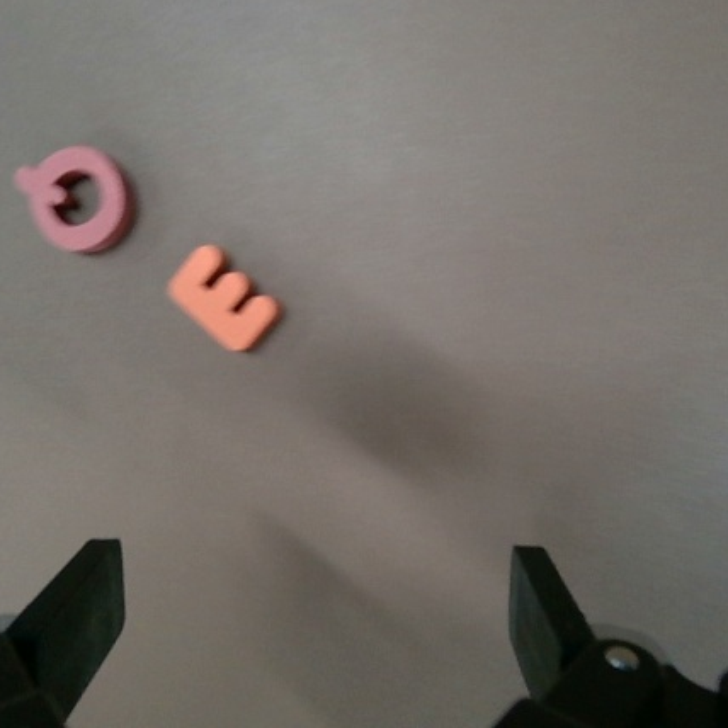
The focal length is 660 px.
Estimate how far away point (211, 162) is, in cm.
21.1
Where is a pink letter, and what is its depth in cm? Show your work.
Pixel: (45, 182)
Opposite edges: (55, 153), (103, 249)
Span in the image = sqrt((103 - 55)**2 + (249 - 153)**2) = 107 px
Physical span ~ 3.5 cm
Depth = focal length * physical span / span in the image = 660 * 3.5 / 107 = 21.6 cm
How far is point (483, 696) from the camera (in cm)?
20.6
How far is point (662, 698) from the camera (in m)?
0.097
